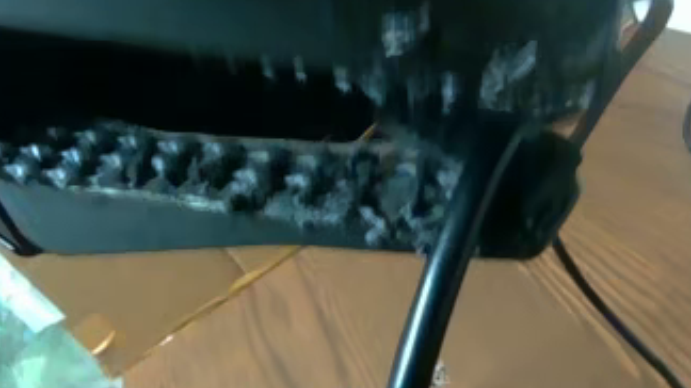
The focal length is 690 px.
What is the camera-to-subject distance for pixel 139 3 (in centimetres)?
6.7

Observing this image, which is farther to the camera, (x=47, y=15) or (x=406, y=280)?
(x=406, y=280)

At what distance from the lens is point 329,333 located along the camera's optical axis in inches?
28.01

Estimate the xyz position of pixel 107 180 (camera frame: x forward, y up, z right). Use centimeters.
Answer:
(9.3, 0.2, -3.1)

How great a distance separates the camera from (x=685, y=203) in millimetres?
591

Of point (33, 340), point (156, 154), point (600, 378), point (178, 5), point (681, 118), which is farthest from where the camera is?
point (33, 340)

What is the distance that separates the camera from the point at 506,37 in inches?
2.45

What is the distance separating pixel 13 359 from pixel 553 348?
0.650 meters

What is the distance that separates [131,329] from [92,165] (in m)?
0.824

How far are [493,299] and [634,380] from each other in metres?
0.164

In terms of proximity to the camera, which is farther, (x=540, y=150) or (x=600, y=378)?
(x=600, y=378)

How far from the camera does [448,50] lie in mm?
63

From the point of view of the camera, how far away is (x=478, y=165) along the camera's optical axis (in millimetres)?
77

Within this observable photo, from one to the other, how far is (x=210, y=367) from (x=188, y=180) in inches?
28.62

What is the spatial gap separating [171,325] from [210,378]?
141 millimetres

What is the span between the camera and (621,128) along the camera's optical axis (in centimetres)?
72.5

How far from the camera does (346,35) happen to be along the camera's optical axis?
64 millimetres

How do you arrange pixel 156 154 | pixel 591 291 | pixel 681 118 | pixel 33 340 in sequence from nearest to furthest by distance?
pixel 156 154, pixel 591 291, pixel 681 118, pixel 33 340

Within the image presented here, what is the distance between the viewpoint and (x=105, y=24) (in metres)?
0.071

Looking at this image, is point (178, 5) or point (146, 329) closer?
point (178, 5)

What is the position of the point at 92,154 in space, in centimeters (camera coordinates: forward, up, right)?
(9.6, 0.5, -3.4)

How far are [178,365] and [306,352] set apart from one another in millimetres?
198

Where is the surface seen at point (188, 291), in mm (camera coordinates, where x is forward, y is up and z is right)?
(870, -121, -195)
